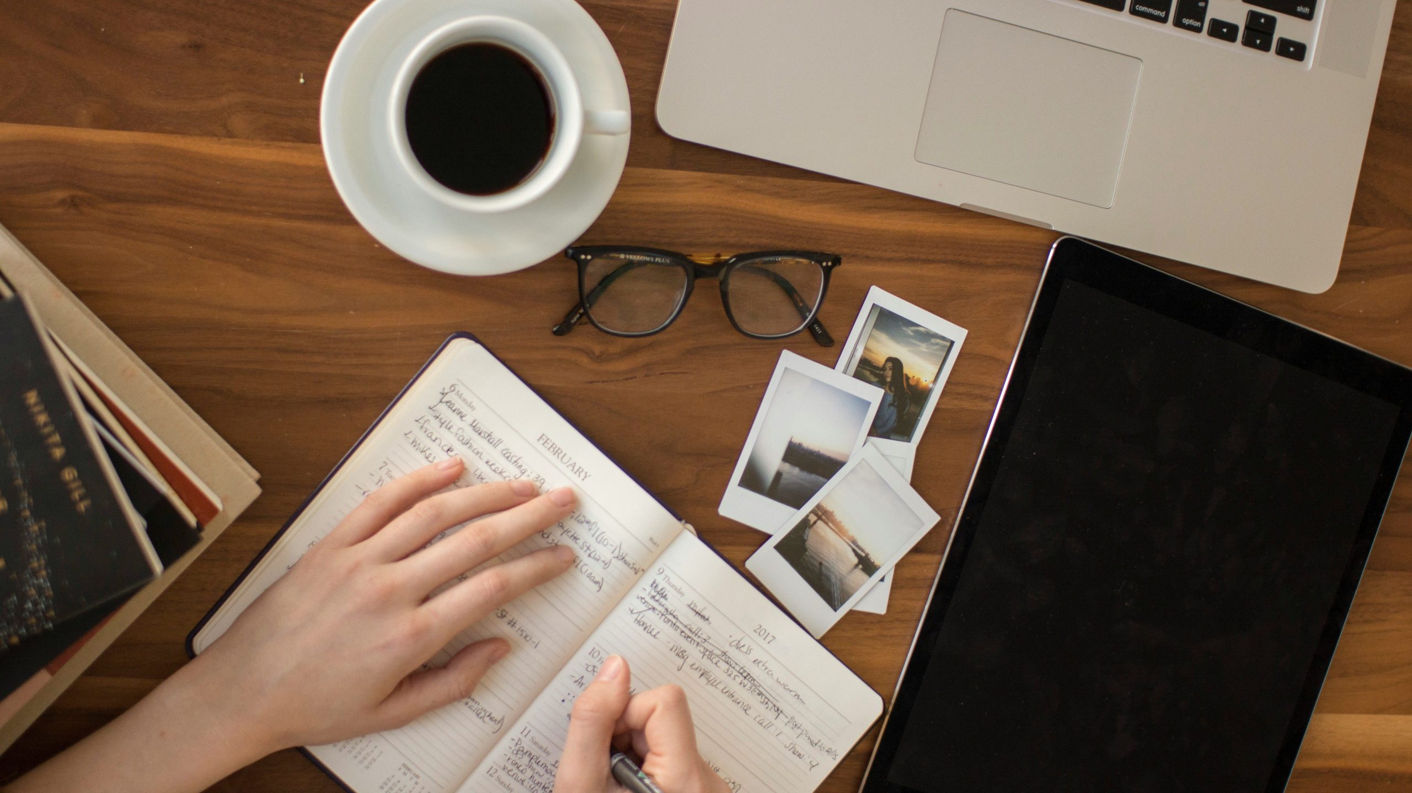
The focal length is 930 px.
Query: How long would a straight line from the eyeglass lens at <633, 292> to the eyeglass frame at <692, 274> be? Answer in millimetres.
Result: 33 millimetres.
Query: How long would a straight line from the instant photo at <842, 540> to the white coffee cup at <551, 81> be? Answer in millimetres.
Result: 275 millimetres.
Query: how wide is the eyeglass lens at <633, 292>, more than 29 millimetres?
Result: Yes.
Query: Planning a pinch grasp on the white coffee cup: how wide is it? Answer in millimetres.
Result: 98 millimetres.
Query: How long is the instant photo at <842, 540> physically? Answer in millimetres.
Result: 94 millimetres.
Query: Width of the instant photo at <842, 540> greater than 30 millimetres?
Result: Yes.
